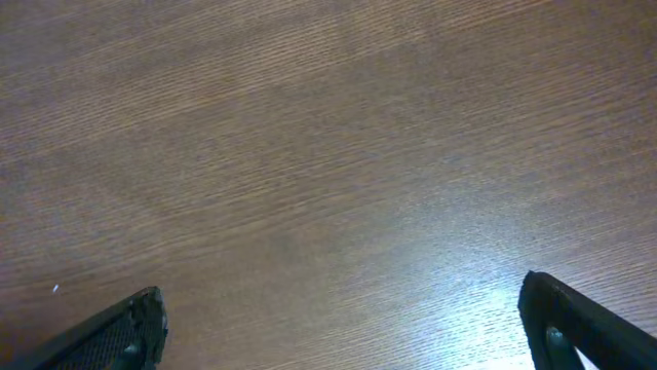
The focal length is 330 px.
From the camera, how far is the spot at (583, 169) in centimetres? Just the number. 24.9
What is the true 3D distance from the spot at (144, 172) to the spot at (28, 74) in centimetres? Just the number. 10.9
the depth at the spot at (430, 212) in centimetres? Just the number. 24.9
